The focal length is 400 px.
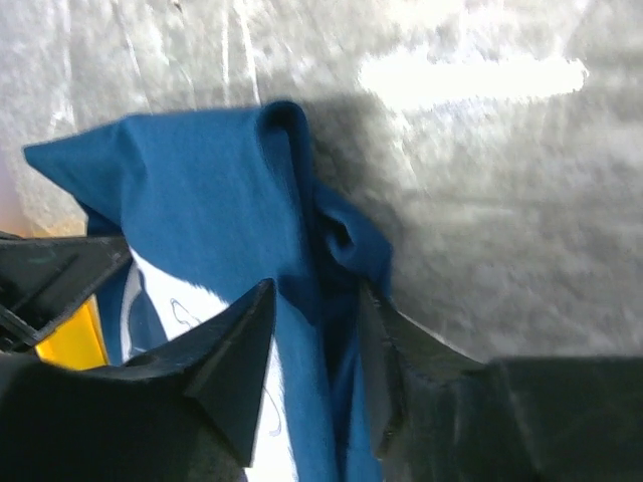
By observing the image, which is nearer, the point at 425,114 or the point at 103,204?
the point at 425,114

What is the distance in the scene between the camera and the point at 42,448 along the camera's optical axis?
0.117 feet

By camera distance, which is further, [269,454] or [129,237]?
[129,237]

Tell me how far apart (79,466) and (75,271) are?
262mm

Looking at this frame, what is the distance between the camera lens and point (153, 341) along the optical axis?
0.265 m

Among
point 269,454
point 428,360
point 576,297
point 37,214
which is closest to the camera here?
point 428,360

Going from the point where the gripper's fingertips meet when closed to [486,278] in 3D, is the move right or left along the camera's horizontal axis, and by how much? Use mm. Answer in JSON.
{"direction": "right", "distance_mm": 53}

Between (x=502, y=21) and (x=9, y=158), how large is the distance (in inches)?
24.66

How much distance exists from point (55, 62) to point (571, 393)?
14.73 inches

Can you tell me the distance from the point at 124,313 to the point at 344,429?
198 mm

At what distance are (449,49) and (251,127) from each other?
66 mm

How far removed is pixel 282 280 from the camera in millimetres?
154

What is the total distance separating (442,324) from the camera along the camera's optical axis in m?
0.136

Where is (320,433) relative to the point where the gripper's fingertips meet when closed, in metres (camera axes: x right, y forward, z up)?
(0.002, 0.012, -0.061)

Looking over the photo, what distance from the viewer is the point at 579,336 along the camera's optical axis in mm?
107

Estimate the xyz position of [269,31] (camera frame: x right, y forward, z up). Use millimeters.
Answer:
(-22, 144, 76)

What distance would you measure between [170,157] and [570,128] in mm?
150

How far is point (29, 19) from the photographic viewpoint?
0.980 feet

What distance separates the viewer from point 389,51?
11.6cm

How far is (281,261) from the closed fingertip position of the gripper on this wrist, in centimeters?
1.6

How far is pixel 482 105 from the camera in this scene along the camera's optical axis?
0.104 metres

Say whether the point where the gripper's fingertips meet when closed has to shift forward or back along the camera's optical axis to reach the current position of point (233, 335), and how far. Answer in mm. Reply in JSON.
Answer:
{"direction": "back", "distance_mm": 57}

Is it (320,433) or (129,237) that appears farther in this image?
(129,237)

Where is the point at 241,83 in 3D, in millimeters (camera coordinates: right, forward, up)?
(-37, 164, 65)

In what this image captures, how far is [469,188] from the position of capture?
0.373 feet

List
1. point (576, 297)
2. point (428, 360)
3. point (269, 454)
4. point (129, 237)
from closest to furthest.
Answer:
point (428, 360) → point (576, 297) → point (269, 454) → point (129, 237)

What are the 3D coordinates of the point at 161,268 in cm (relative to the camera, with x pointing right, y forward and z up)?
(-9.5, 22.2, -1.7)
